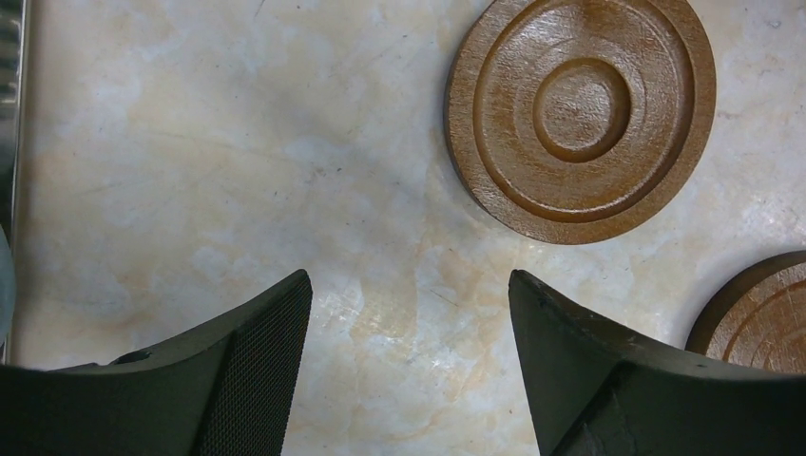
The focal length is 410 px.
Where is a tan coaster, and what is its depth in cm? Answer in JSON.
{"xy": [583, 81], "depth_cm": 16.5}
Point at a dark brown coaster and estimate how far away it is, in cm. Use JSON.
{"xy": [748, 332], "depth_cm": 18.9}
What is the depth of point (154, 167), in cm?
16.8
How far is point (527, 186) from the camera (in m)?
0.169
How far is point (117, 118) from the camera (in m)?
0.164
